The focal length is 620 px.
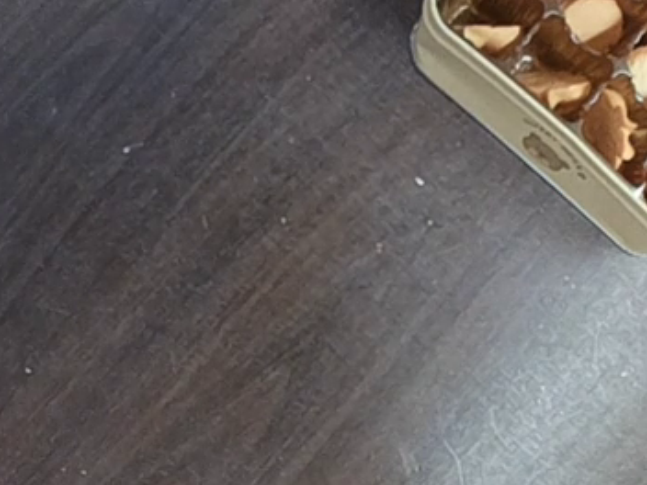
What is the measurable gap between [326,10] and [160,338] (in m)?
0.193

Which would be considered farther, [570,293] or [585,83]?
[570,293]

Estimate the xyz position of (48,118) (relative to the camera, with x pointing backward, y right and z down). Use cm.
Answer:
(-31.0, -15.0, -6.7)

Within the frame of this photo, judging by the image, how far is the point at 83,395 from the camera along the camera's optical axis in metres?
0.303

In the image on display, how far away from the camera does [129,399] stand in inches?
11.96

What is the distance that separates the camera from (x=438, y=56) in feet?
0.926

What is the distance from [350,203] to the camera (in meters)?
0.310

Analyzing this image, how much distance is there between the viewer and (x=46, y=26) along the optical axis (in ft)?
1.027

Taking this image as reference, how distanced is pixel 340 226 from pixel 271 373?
0.268ft

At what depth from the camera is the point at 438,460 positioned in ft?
0.997

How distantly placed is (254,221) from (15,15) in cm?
18.9

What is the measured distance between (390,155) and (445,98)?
4.3cm

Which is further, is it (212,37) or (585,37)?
(212,37)

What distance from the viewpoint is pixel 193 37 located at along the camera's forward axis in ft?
1.028

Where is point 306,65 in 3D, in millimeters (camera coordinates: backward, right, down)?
(-313, -9, -92)

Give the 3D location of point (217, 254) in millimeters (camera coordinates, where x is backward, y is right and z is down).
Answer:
(-308, -53, 6)

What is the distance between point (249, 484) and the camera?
0.992 ft

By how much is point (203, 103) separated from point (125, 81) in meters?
0.045

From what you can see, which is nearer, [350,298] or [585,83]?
[585,83]

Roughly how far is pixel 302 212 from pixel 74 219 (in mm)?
121

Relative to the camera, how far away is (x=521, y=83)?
0.256 meters
